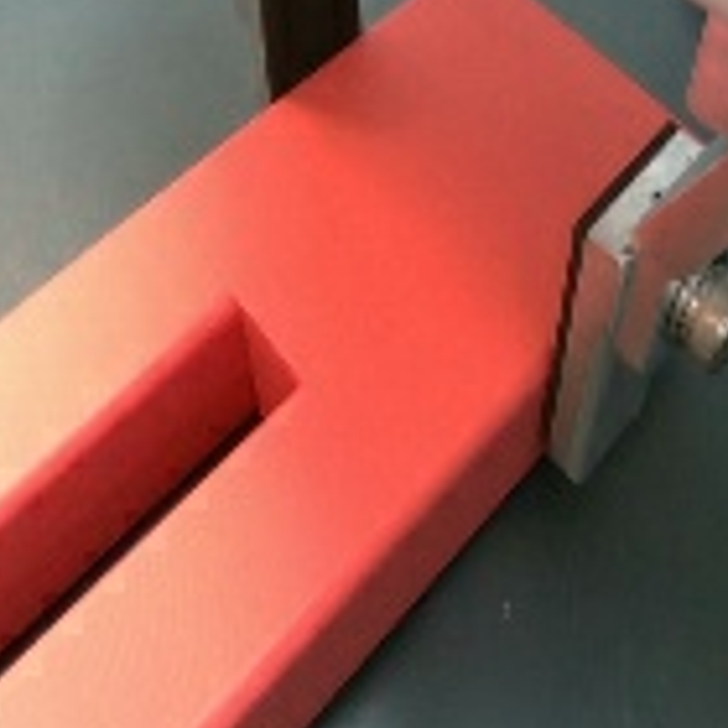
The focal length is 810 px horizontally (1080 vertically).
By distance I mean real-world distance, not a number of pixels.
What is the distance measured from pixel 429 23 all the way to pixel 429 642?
93 millimetres

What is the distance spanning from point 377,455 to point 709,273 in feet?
0.17

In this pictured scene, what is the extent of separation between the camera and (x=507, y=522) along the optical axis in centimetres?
13.9

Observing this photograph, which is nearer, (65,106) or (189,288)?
(189,288)

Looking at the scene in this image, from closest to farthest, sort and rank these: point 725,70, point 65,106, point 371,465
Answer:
point 725,70 → point 371,465 → point 65,106

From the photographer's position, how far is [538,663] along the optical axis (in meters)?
0.13

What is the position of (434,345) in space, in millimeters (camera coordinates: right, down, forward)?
(12, -2, 134)

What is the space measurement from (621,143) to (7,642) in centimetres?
12.8

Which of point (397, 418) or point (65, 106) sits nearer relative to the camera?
point (397, 418)

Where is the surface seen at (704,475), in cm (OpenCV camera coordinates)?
(6.1, 1.5, 14.2)

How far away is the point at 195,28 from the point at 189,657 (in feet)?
0.39

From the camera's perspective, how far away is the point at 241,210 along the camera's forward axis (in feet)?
0.48

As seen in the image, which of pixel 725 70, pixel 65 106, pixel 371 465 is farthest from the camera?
pixel 65 106

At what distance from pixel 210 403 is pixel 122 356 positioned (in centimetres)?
1.8

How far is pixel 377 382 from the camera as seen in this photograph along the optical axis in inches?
5.17

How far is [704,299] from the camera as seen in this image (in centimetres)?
11.1

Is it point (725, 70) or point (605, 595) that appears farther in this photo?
point (605, 595)

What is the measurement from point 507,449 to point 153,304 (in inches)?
2.46

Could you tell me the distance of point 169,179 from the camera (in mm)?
172

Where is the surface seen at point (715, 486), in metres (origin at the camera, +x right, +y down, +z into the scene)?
(0.063, 0.016, 0.141)

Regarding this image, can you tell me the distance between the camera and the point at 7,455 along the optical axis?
128 mm

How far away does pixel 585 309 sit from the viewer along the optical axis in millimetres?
121

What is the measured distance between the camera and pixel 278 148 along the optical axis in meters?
0.15
